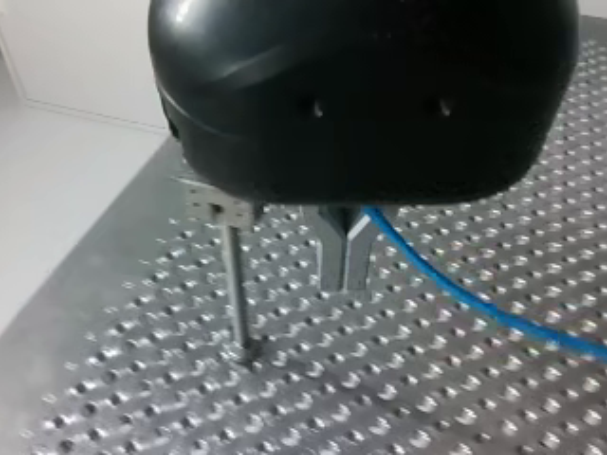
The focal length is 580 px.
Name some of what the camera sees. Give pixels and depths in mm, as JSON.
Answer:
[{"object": "post", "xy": [238, 285], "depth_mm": 276}]

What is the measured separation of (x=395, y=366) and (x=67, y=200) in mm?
1317

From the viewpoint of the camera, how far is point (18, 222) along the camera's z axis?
4.577 feet

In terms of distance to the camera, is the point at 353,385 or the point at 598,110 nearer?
the point at 353,385

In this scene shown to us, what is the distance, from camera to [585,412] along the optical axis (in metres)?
0.296

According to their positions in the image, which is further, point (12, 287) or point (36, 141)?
point (36, 141)

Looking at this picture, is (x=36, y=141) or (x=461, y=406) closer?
(x=461, y=406)

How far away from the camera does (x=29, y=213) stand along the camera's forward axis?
1.420 m

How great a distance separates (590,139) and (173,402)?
38.1 cm

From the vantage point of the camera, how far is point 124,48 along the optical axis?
147.0 cm

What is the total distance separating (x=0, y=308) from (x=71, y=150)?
52.8 cm

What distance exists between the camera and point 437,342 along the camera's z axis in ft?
1.076

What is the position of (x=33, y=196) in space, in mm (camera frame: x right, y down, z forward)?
(-685, -79, 1462)

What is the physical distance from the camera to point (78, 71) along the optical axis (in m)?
1.572

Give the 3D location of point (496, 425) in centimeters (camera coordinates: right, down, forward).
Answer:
(9.6, 9.9, 28.9)

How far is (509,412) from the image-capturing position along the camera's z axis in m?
0.294

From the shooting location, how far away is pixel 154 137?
1648mm
